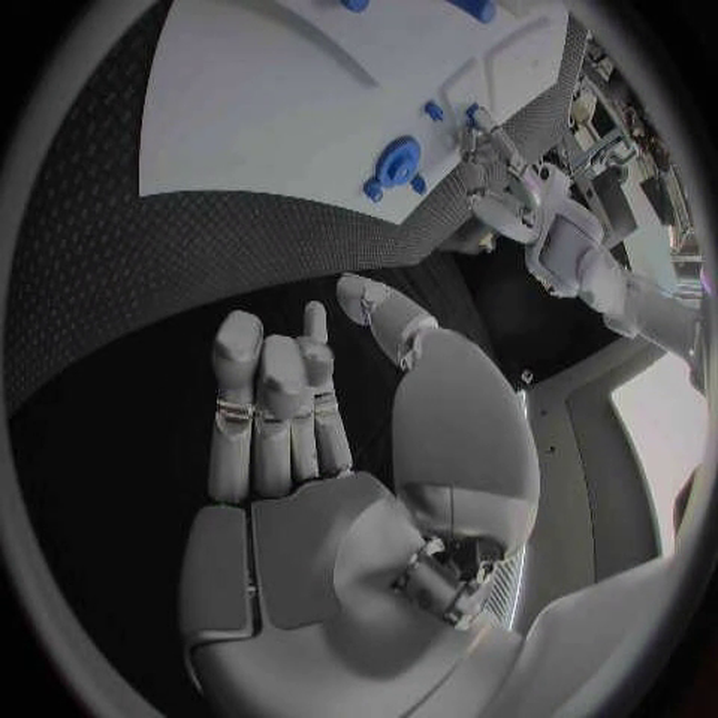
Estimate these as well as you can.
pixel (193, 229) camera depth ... 5.1 inches
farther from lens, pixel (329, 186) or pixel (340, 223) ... pixel (340, 223)
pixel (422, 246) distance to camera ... 23.1 inches
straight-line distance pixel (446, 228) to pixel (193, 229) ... 25.8 inches
